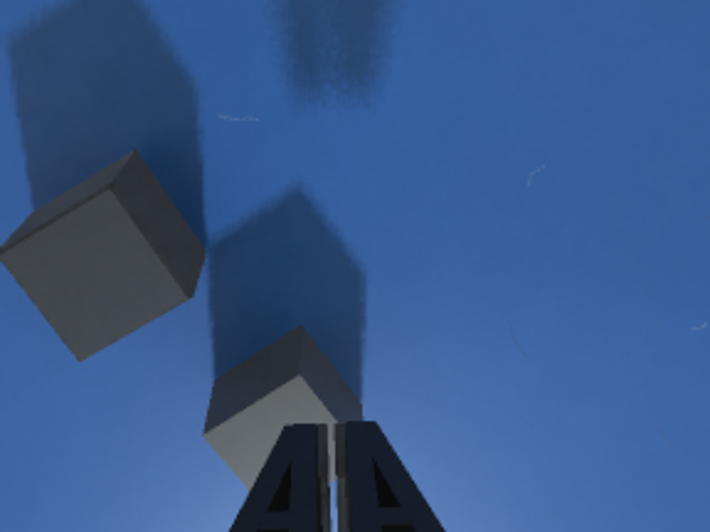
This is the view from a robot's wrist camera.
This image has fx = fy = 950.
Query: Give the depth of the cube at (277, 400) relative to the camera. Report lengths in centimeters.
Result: Its depth is about 16.6 cm.
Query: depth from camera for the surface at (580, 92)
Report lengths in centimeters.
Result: Somewhere near 17.0 cm.
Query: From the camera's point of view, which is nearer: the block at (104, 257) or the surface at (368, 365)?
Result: That's the block at (104, 257).
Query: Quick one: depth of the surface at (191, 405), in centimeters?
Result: The surface at (191, 405) sits about 18.9 cm away.
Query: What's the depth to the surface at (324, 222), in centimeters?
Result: It's roughly 17.7 cm from the lens.
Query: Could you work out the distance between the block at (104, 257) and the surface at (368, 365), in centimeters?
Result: Estimated: 5.9 cm.
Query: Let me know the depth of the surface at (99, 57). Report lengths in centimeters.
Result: 16.4 cm or so.
